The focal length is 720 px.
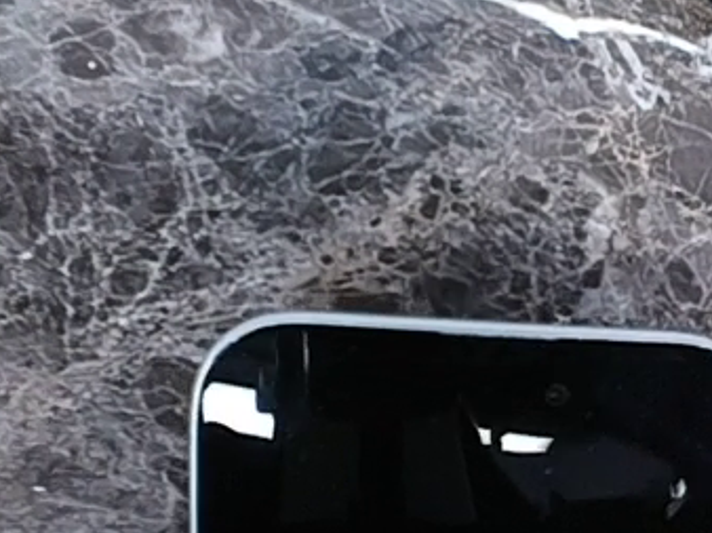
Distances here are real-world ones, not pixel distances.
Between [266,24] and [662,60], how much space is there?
0.318 feet

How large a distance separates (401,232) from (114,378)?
0.206 ft

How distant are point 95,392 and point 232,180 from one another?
0.050m

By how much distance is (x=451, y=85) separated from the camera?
157 mm

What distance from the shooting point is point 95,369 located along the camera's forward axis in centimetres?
13.2

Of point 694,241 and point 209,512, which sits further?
point 694,241

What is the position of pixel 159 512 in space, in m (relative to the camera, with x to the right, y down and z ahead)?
(-0.037, 0.044, 0.124)

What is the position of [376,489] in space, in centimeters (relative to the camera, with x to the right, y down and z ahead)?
(0.2, 2.6, 8.3)

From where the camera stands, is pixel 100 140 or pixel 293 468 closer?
pixel 293 468

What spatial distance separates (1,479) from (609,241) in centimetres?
13.3

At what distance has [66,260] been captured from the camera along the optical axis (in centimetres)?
13.8

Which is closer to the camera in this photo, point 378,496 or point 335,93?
point 378,496

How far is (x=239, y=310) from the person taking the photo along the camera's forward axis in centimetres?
13.7

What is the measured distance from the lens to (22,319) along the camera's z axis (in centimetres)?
13.4

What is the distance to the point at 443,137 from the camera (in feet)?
0.500

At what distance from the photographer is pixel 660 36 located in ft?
0.549

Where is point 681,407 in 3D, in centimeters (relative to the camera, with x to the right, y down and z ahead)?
(4.0, 1.7, 8.2)

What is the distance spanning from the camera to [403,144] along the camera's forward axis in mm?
151

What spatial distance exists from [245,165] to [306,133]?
0.048 feet

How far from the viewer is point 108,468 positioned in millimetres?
126
